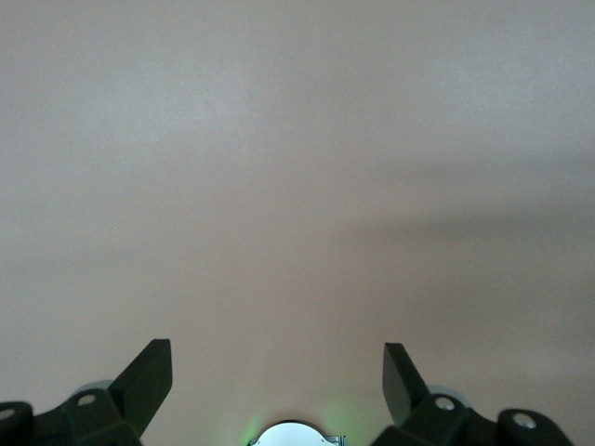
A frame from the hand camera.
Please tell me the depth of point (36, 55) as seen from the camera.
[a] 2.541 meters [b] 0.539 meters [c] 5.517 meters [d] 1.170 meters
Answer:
[b] 0.539 meters
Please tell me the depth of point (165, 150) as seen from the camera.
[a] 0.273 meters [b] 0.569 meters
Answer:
[b] 0.569 meters
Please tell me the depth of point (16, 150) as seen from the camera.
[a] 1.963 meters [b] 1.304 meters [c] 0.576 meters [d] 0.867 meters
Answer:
[c] 0.576 meters
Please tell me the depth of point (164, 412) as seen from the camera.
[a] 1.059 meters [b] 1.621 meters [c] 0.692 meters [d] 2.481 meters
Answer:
[c] 0.692 meters
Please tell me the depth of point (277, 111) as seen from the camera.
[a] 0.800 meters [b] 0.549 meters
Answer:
[b] 0.549 meters
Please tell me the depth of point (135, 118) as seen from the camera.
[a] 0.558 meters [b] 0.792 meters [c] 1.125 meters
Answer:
[a] 0.558 meters
